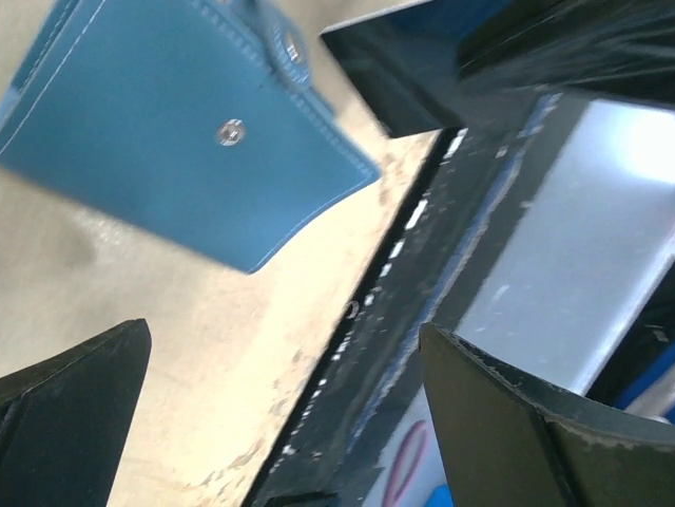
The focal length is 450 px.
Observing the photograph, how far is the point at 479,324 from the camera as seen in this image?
14.66 inches

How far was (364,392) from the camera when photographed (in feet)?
1.028

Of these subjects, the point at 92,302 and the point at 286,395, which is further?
the point at 286,395

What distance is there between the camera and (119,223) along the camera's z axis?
0.527ft

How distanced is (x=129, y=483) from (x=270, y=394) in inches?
3.30

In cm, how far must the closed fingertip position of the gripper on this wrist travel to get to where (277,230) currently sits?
4.6

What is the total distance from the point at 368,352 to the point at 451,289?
76 millimetres

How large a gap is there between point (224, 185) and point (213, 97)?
32mm

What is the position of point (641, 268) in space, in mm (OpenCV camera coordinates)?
(385, 20, 597)

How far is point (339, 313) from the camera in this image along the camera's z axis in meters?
0.266

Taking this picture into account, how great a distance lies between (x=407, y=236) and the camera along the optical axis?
270mm

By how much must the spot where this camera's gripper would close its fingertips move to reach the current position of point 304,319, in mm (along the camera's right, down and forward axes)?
(0, 11, 102)

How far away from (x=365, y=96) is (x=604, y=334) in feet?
1.955

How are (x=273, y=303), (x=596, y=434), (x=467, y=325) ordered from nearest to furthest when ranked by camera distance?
1. (x=596, y=434)
2. (x=273, y=303)
3. (x=467, y=325)

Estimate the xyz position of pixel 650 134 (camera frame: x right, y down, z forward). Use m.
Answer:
(0.287, -0.109, 0.435)

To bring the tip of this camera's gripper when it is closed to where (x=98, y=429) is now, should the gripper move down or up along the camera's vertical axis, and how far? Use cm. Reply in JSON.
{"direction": "down", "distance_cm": 1.7}

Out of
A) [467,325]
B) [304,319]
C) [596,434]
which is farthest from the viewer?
[467,325]

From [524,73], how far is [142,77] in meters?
0.103

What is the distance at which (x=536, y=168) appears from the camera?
0.323m

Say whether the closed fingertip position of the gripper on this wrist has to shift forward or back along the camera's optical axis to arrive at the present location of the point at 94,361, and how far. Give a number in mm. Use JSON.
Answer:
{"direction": "back", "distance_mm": 43}

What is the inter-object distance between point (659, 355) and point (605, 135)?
32.03 inches

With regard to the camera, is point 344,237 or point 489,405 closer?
point 489,405

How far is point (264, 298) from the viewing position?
22.3 cm

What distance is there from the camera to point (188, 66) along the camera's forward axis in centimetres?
12.1

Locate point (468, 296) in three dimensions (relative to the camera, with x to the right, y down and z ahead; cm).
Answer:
(9.6, 3.2, 34.1)

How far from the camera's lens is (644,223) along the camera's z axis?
20.75 inches

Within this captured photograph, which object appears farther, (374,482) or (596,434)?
(374,482)
